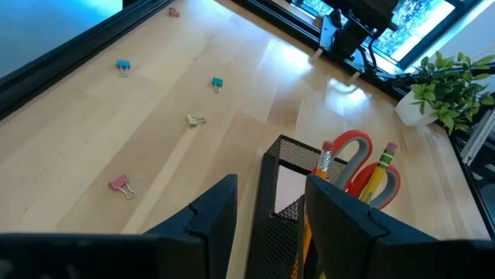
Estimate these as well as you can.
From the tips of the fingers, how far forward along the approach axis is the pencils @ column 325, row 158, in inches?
About 2.6 inches.
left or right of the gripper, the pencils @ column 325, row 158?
Right.
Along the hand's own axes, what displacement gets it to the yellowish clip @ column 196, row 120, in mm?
81 millimetres left; 29 millimetres down; 218 millimetres forward.
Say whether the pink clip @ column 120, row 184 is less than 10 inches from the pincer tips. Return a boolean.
True
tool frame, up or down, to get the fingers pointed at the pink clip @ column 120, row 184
Down.
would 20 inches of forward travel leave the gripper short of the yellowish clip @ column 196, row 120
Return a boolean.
False
